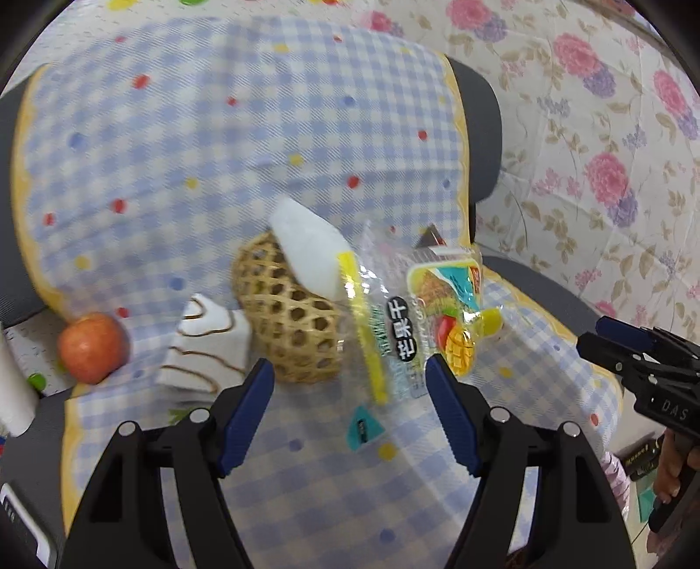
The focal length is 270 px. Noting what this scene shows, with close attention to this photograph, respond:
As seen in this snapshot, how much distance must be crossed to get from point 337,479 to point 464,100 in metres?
0.496

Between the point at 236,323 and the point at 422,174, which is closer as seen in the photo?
the point at 236,323

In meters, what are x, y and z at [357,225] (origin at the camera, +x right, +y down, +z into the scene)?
(0.009, -0.086, 0.324)

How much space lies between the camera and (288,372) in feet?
0.590

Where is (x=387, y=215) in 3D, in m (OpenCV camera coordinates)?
(0.049, -0.105, 0.339)

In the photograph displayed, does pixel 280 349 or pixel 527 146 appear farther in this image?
pixel 527 146

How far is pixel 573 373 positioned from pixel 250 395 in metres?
0.321

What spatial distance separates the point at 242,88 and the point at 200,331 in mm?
235

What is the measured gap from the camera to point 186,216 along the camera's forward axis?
0.662 feet

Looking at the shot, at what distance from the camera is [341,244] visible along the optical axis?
0.214m

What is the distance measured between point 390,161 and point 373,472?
1.049 feet

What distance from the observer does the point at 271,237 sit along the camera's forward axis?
0.816 ft

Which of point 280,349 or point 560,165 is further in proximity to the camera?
point 560,165

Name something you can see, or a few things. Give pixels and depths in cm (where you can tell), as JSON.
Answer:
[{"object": "woven basket", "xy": [289, 324], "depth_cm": 17.7}, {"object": "clear dried-mango bag", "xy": [420, 324]}, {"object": "white packet", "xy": [306, 254], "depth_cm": 19.2}, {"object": "white striped wrapper", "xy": [206, 350], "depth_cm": 20.0}, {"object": "red apple", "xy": [92, 345]}, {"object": "small teal scrap", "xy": [363, 426]}]

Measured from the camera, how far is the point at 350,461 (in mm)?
151

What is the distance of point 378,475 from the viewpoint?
0.472 ft

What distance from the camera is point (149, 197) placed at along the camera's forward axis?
6.78 inches

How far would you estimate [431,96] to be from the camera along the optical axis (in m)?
0.292
